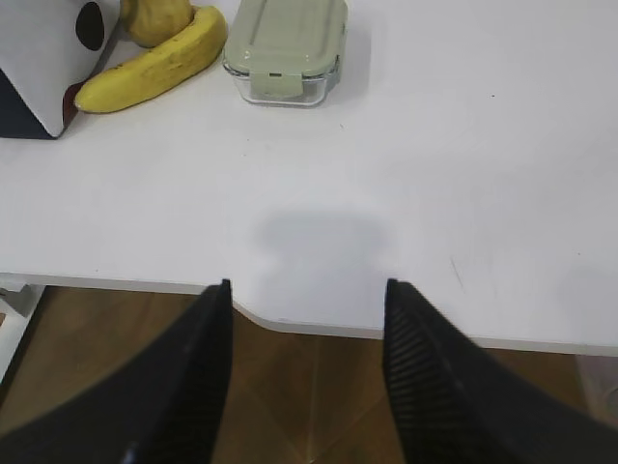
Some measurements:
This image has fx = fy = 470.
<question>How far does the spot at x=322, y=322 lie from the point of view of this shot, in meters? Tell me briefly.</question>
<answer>The spot at x=322, y=322 lies at roughly 0.334 m from the camera.</answer>
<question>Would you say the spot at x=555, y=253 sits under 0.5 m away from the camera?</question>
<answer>Yes</answer>
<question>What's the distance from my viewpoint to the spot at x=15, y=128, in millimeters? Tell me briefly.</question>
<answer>The camera is separated from the spot at x=15, y=128 by 427 mm.</answer>
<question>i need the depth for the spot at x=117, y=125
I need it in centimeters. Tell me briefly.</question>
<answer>The depth of the spot at x=117, y=125 is 45.4 cm.</answer>
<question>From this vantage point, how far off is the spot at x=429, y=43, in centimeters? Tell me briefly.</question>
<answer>The z-distance from the camera to the spot at x=429, y=43 is 51.5 cm.</answer>
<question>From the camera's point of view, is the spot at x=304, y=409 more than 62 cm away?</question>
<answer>Yes</answer>
